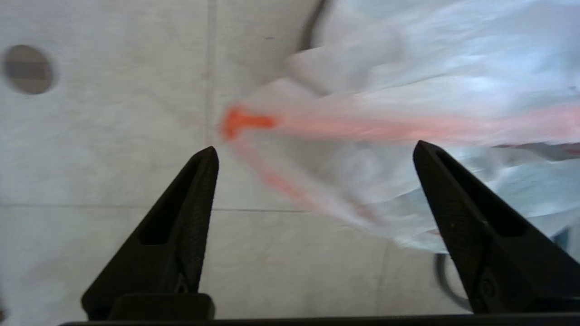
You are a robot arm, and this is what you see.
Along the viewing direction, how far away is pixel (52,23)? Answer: 360 millimeters
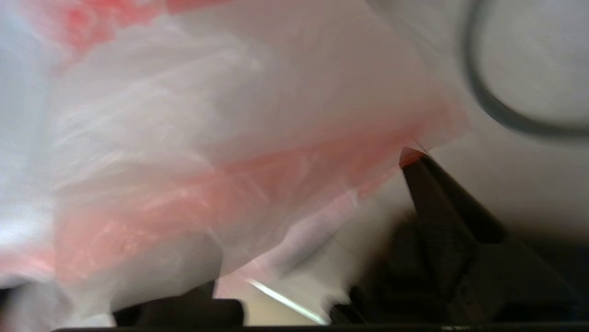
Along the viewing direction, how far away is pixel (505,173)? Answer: 398 millimeters
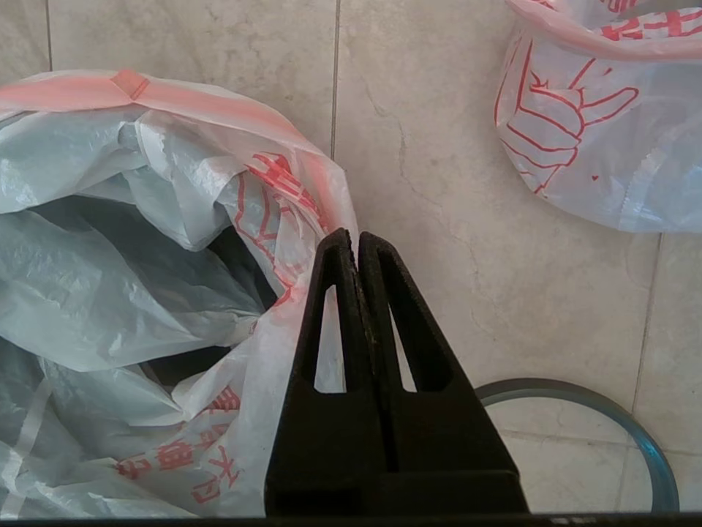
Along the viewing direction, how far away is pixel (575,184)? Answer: 334 millimeters
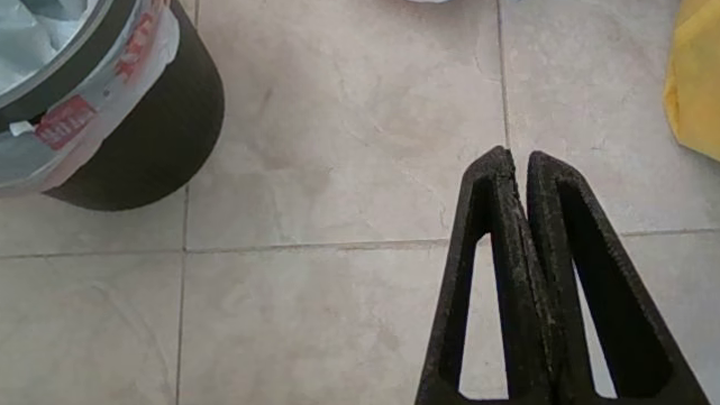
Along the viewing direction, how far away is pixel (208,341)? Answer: 658 millimeters
